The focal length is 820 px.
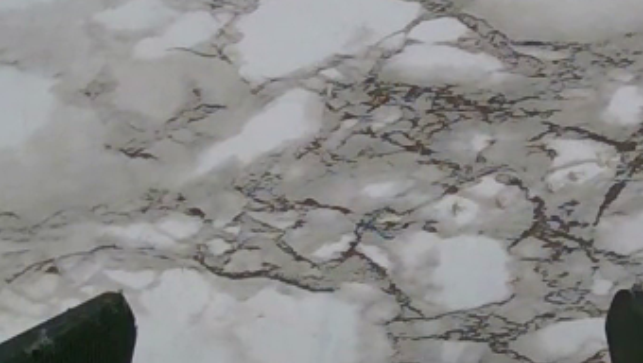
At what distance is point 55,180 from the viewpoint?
0.242 meters

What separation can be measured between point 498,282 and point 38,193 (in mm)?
131

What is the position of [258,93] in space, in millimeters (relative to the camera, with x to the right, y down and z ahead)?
(-18, -26, 248)

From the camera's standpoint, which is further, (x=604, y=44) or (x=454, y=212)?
(x=604, y=44)

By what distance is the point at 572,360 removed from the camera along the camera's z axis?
189 millimetres

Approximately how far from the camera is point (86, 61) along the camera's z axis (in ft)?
0.871

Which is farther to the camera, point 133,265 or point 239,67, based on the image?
point 239,67

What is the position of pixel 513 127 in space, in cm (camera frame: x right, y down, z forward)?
(5.4, -1.5, 22.6)

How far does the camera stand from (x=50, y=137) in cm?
25.1

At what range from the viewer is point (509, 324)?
0.644 ft

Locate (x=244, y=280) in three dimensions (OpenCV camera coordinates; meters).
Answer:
(-0.019, 0.026, 0.215)

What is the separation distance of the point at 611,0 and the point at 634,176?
0.209 ft

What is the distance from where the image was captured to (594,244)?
204 millimetres

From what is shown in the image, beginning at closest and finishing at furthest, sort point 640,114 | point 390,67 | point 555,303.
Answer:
point 555,303 < point 640,114 < point 390,67

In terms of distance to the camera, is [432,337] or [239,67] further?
[239,67]

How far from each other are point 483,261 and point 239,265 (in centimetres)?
6.4

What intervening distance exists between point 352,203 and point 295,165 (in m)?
0.021

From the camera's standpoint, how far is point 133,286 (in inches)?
8.65

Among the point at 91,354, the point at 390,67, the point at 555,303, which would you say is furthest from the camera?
the point at 390,67

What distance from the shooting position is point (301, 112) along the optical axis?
0.241 m

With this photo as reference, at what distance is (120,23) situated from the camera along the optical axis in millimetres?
272

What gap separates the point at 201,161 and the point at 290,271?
4.5cm

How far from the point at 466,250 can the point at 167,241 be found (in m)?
0.080
